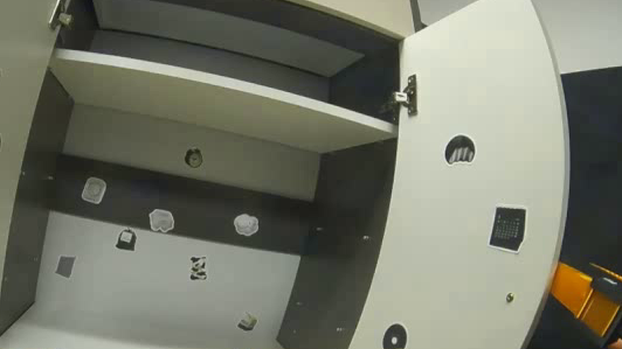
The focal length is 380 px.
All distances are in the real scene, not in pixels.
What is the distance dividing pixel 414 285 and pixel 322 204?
0.309 m

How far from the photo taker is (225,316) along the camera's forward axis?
0.625 metres

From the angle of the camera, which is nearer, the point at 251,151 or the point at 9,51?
the point at 9,51

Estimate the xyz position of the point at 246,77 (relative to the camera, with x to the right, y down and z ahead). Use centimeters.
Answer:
(-11.2, -20.8, 68.4)

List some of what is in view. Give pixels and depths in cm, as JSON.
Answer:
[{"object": "shelves", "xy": [208, 96], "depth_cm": 47.3}]

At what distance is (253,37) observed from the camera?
23.81 inches

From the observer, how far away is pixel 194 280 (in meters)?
0.604

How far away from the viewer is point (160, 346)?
501 millimetres

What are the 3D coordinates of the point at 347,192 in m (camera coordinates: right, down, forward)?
(0.062, 0.031, 0.617)

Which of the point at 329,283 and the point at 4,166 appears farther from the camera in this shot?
the point at 329,283

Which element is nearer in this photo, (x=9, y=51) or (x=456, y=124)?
(x=9, y=51)

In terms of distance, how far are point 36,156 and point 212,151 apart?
311 millimetres

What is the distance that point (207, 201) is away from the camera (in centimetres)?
63.0

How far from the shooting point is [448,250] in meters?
0.376

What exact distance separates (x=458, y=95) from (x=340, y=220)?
0.300 m

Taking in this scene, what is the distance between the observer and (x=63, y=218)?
51.5cm

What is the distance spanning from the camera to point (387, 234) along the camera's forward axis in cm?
48.2

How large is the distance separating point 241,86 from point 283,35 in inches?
7.91
